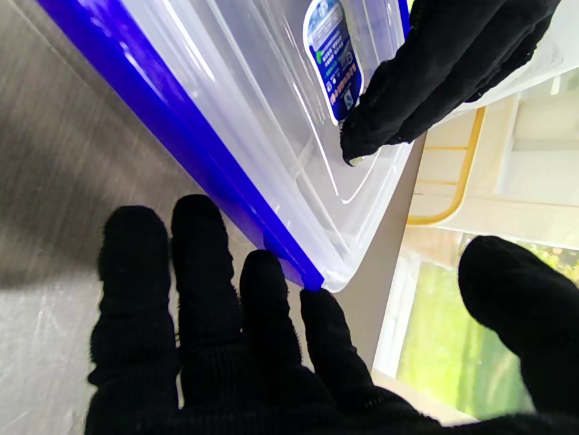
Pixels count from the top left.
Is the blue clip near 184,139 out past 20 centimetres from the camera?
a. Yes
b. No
b. No
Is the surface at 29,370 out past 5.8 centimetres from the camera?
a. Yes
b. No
a. Yes
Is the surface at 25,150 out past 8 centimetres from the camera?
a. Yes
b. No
a. Yes
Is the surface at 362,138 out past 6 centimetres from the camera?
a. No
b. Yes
b. Yes
